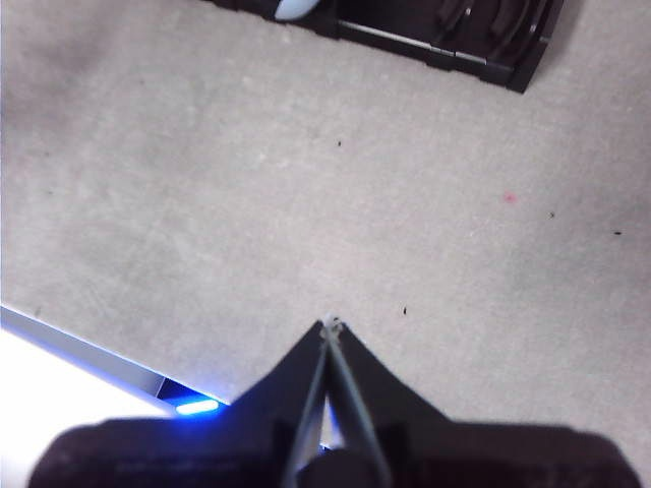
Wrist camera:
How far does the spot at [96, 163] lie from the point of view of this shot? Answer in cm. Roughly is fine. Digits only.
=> 46
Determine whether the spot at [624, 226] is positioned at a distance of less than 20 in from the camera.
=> yep
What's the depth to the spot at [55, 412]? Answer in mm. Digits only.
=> 423
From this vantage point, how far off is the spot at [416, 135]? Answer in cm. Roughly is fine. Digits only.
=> 42
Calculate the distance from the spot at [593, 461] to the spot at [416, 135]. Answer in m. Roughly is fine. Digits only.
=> 0.39
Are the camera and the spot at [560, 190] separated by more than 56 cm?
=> nope
